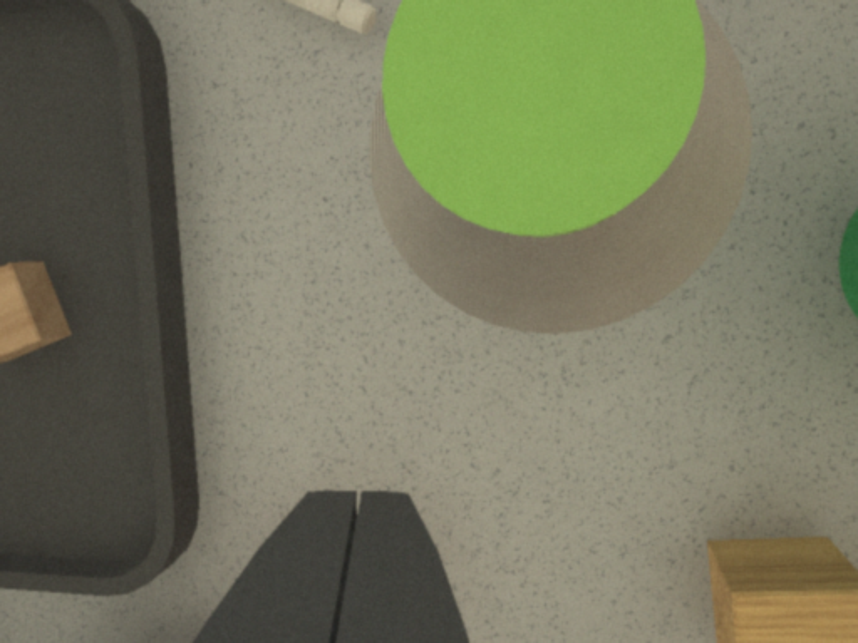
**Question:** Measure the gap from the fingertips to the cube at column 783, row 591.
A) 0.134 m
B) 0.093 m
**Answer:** A)

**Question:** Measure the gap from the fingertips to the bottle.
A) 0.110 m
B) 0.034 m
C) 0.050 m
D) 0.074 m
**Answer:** D)

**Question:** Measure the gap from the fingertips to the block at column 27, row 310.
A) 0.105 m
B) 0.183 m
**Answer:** B)

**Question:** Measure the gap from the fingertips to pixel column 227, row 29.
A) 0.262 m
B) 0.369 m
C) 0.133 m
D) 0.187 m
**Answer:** D)

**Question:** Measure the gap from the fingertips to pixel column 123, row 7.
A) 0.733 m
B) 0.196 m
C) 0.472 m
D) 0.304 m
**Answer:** B)

